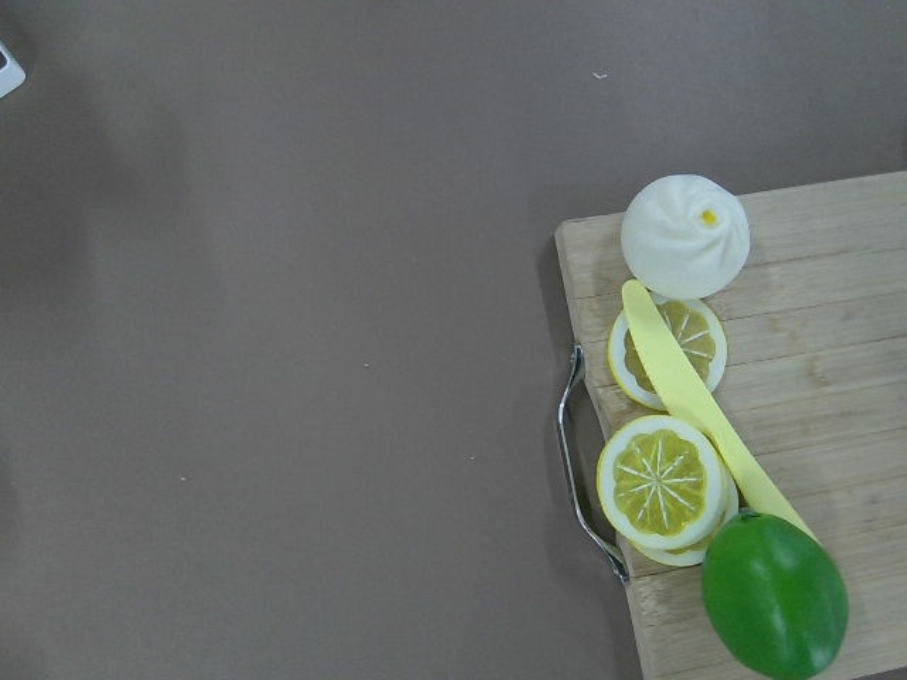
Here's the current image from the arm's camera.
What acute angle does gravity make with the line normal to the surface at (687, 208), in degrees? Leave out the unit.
20

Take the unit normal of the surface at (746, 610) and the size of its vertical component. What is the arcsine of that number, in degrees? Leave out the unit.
37

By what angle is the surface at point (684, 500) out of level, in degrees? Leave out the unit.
2

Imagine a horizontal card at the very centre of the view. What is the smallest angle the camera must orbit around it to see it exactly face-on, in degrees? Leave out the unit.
9

